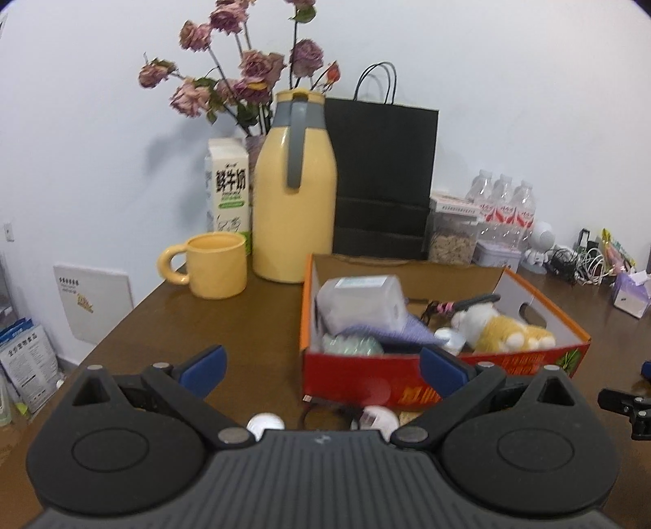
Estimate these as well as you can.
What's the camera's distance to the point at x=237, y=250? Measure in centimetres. 42.5 centimetres.
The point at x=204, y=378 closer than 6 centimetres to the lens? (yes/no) No.
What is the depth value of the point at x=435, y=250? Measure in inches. 23.6 inches.
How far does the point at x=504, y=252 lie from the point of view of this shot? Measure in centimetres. 57.7 centimetres.
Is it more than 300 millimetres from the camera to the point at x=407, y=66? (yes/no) Yes.
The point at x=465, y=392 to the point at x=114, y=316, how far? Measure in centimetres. 111.1 centimetres.
